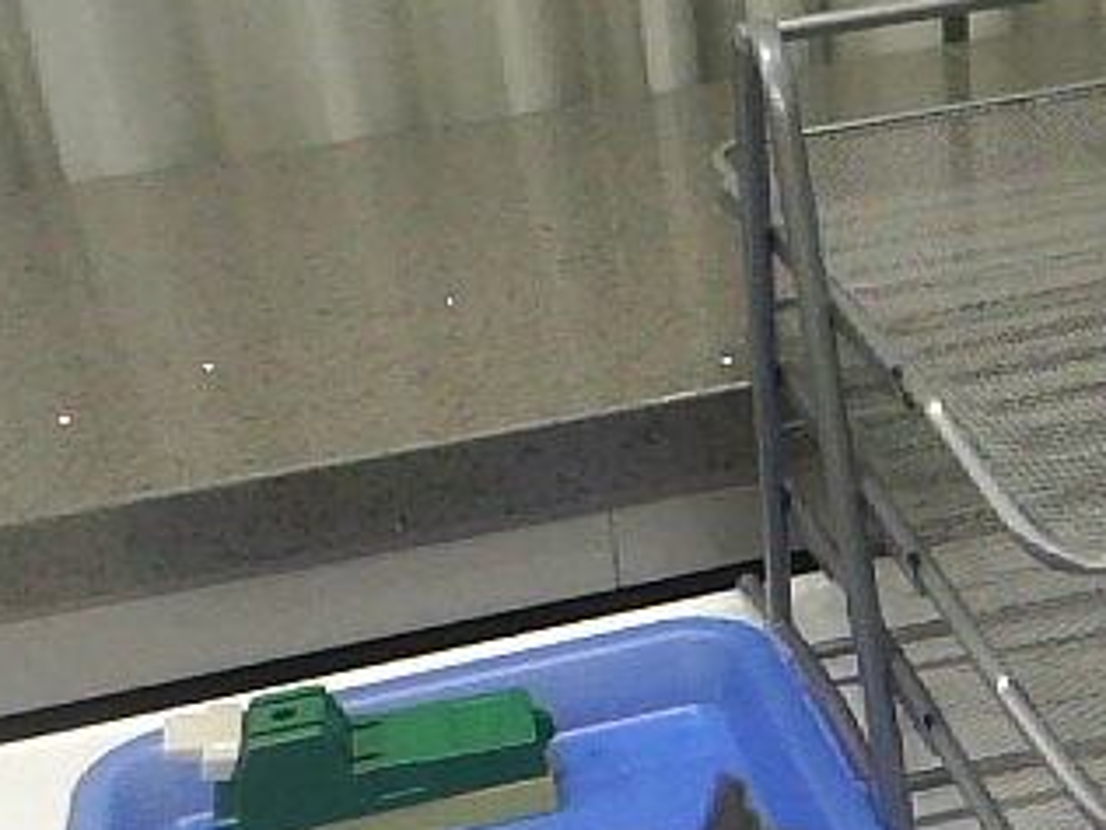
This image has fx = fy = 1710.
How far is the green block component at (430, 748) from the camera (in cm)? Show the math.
True size ≈ 11.7 cm
Edges: (218, 790), (551, 725)
Apparent size = √((551 − 218)² + (790 − 725)²) = 339 px
Distance from the camera = focal length × true size / apparent size = 1710 × 11.7 / 339 = 59.0 cm
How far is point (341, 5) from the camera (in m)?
1.176
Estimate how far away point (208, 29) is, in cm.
118.7
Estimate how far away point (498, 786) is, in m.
0.606
